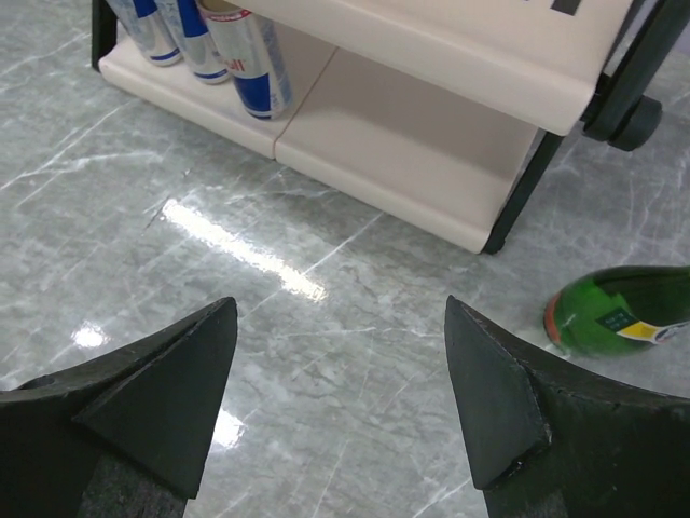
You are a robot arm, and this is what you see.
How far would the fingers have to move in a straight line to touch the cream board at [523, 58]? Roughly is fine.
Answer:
~6 inches.
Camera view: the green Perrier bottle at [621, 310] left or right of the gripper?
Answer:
Right.
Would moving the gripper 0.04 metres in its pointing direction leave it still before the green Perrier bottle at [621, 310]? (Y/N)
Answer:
Y.
